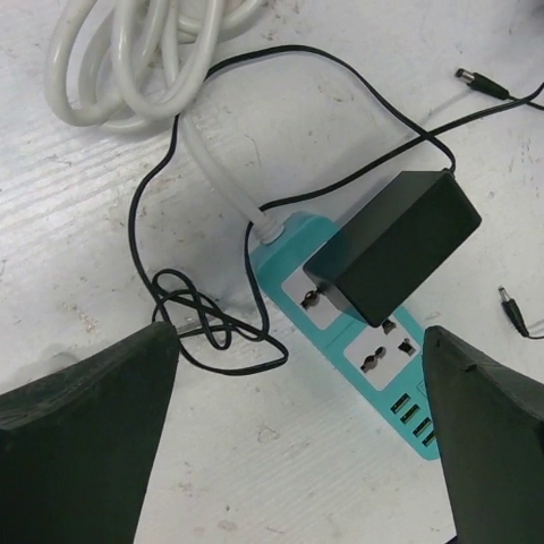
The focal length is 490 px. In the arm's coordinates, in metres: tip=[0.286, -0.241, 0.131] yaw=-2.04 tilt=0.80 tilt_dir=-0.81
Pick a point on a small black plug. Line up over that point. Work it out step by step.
Small black plug: pixel (479, 84)
Where the gripper would land: (236, 278)
Offset right in the image ~ 0.141 m
Offset up in the image ~ 0.109 m
Image right, in the arm's axes = (cos(yaw), sin(yaw)) = (cos(-2.04), sin(-2.04)) = (-0.452, -0.892)
Image up, in the arm's axes = (-sin(yaw), cos(yaw)) = (0.892, -0.452)
Move = offset right * image right + offset up * image up = 0.141 * (-0.452, -0.892) + 0.109 * (0.892, -0.452) = (0.033, -0.175) m
New position = tip + move = (0.286, -0.241) + (0.033, -0.175) = (0.319, -0.416) m
Distance to move = sqrt(0.033**2 + (-0.175)**2) = 0.178 m
Lined up already (within 0.02 m)? 0.178 >= 0.02, so no
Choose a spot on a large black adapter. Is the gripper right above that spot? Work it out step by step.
Large black adapter: pixel (416, 221)
Where the gripper would land: (236, 278)
Offset right in the image ~ 0.065 m
Offset up in the image ~ 0.033 m
Image right, in the arm's axes = (cos(yaw), sin(yaw)) = (cos(-2.04), sin(-2.04)) = (-0.452, -0.892)
Image up, in the arm's axes = (-sin(yaw), cos(yaw)) = (0.892, -0.452)
Move = offset right * image right + offset up * image up = 0.065 * (-0.452, -0.892) + 0.033 * (0.892, -0.452) = (0.000, -0.073) m
New position = tip + move = (0.286, -0.241) + (0.000, -0.073) = (0.286, -0.314) m
Distance to move = sqrt(0.000**2 + (-0.073)**2) = 0.073 m
Lined up (within 0.02 m)? 0.073 >= 0.02, so no
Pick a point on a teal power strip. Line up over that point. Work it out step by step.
Teal power strip: pixel (373, 354)
Where the gripper would land: (236, 278)
Offset right in the image ~ 0.067 m
Offset up in the image ~ -0.039 m
Image right, in the arm's axes = (cos(yaw), sin(yaw)) = (cos(-2.04), sin(-2.04)) = (-0.452, -0.892)
Image up, in the arm's axes = (-sin(yaw), cos(yaw)) = (0.892, -0.452)
Move = offset right * image right + offset up * image up = 0.067 * (-0.452, -0.892) + (-0.039) * (0.892, -0.452) = (-0.065, -0.042) m
New position = tip + move = (0.286, -0.241) + (-0.065, -0.042) = (0.221, -0.283) m
Distance to move = sqrt((-0.065)**2 + (-0.042)**2) = 0.077 m
Lined up already (within 0.02 m)? 0.077 >= 0.02, so no
